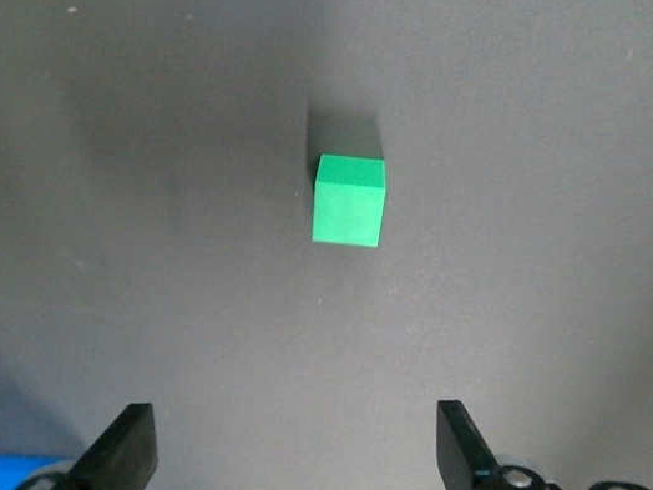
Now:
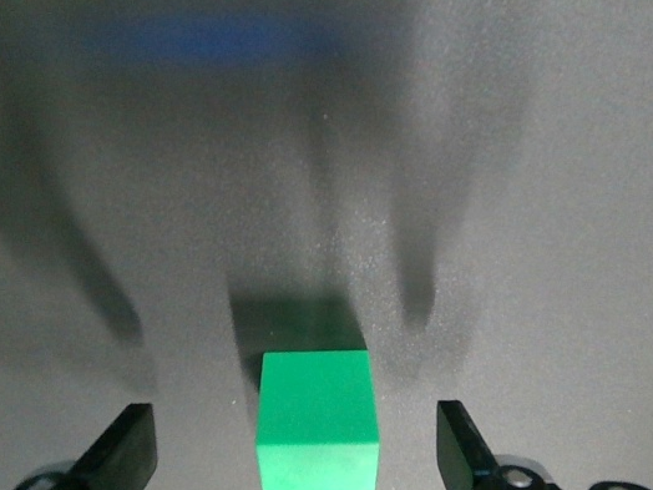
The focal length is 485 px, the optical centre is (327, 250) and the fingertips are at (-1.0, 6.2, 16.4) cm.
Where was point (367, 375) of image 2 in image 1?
[382, 172]
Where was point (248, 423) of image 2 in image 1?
[305, 208]
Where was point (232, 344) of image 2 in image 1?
[303, 145]
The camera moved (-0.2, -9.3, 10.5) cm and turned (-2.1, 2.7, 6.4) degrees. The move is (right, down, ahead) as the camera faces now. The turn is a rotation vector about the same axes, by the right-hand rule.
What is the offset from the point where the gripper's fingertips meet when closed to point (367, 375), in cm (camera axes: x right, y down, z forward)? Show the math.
In image 1: (382, 172)
Lens distortion: small
Without the rotation = (382, 172) rotated by (2.1, -2.7, -6.4) degrees = (349, 150)
Shift in y = 150 − 375 = -225 px
Pixels from centre = 150 − 250 = -100 px
Depth = (focal length × move down − pixels from centre × move ahead) / shift = (485 × (-9.3) − (-100) × 10.5) / (-225) = (-4510.5 − (-1050)) / (-225) = -3460.5 / (-225) = 15.4 cm
Right of the camera = (x − centre x) × depth / focal length = (367 − 327) × 15.4 / 485 = 1.3 cm
Down from the camera = (y − centre y) × depth / focal length = (375 − 250) × 15.4 / 485 = 4.0 cm
From the fingertips = (right, down, depth) − fingertips = (1.3, 4.0, 15.4) − (-1.0, 6.2, 16.4) = (2.3, -2.2, -1.0) cm
Would closing now pinch that exact spot? no
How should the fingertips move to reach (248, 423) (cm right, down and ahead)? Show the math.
In image 1: (305, 208)
Lens distortion: small
Without the rotation = (305, 208) rotated by (2.1, -2.7, -6.4) degrees = (276, 194)
Shift in y = 194 − 423 = -229 px
Pixels from centre = 194 − 250 = -56 px
Depth = (focal length × move down − pixels from centre × move ahead) / shift = (485 × (-9.3) − (-56) × 10.5) / (-229) = (-4510.5 − (-588)) / (-229) = -3922.5 / (-229) = 17.1 cm
Right of the camera = (x − centre x) × depth / focal length = (248 − 327) × 17.1 / 485 = -2.8 cm
Down from the camera = (y − centre y) × depth / focal length = (423 − 250) × 17.1 / 485 = 6.1 cm
From the fingertips = (right, down, depth) − fingertips = (-2.8, 6.1, 17.1) − (-1.0, 6.2, 16.4) = (-1.8, -0.1, 0.7) cm
Would closing now pinch that exact spot? maybe
